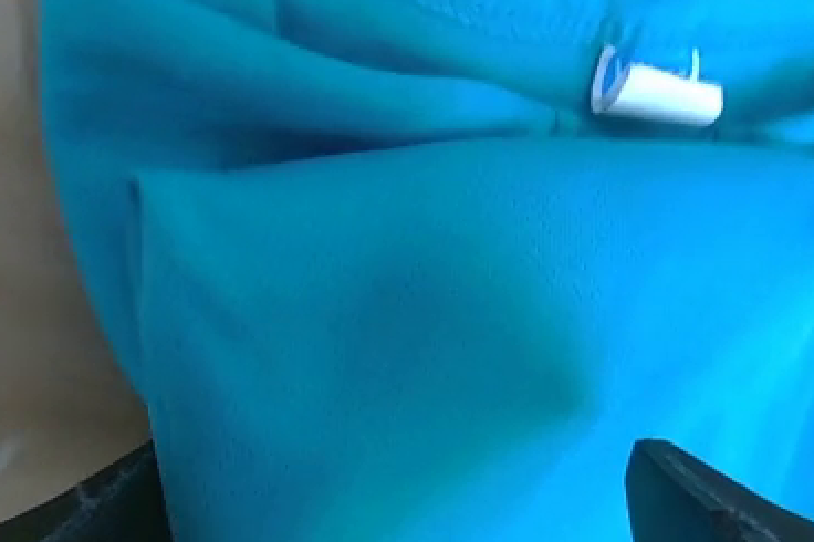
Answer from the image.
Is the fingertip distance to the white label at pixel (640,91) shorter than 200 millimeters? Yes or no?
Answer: yes
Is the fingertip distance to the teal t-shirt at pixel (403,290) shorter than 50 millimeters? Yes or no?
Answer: yes
